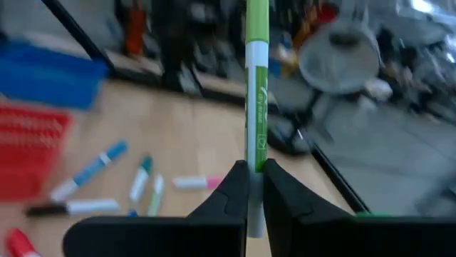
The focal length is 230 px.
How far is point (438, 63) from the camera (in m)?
4.717
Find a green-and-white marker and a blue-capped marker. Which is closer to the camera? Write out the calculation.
Green-and-white marker: pixel (257, 36), depth: about 10.0 cm
Blue-capped marker: pixel (68, 188), depth: about 27.5 cm
Compare the depths: 10.0 < 27.5
Answer: green-and-white marker
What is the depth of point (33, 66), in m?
0.440
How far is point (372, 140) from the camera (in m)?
3.364
